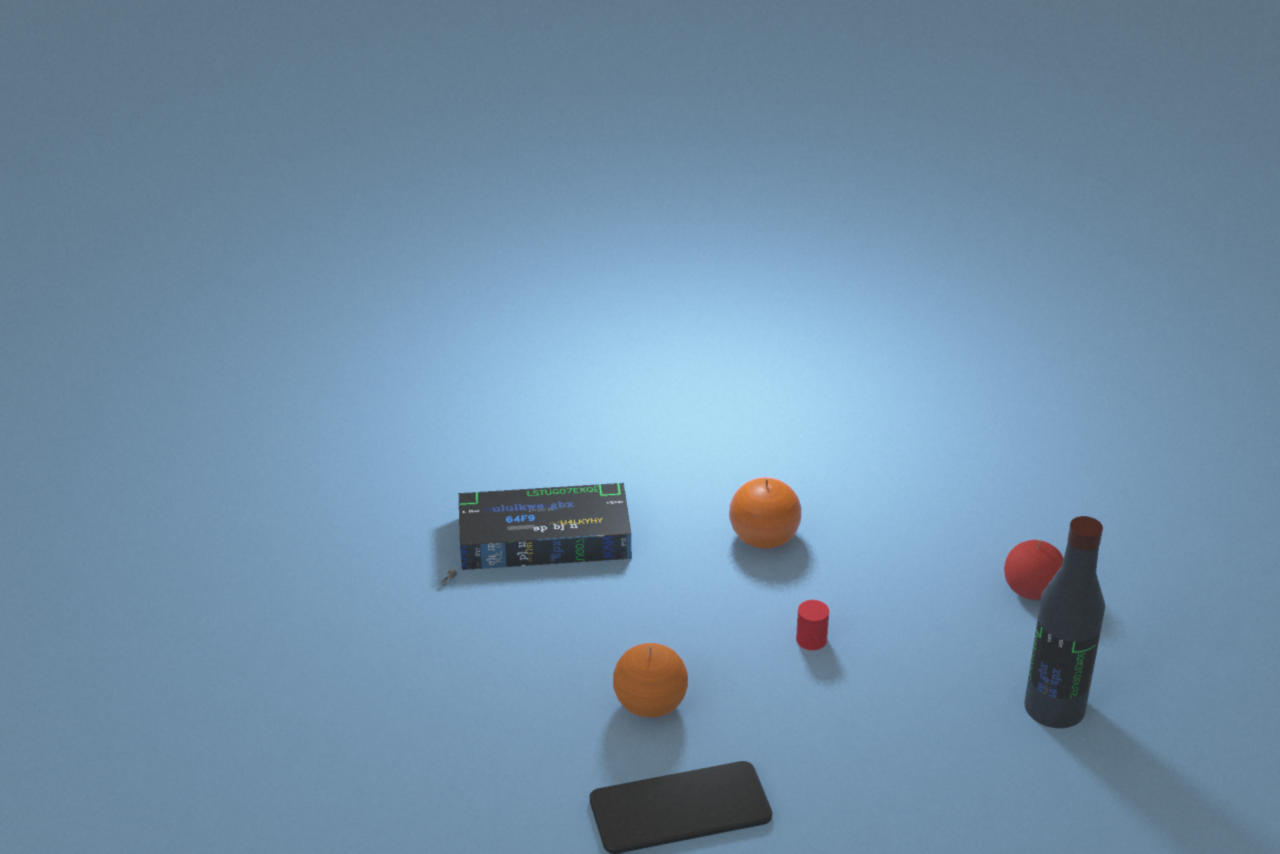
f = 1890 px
**what depth is the box located at <544, 526> at
Measure in cm.**
204

**what depth is the cylinder located at <812, 624> at
Measure in cm.**
192

**What's the distance from my viewpoint to the bottle located at <1067, 632> in cm?**
177

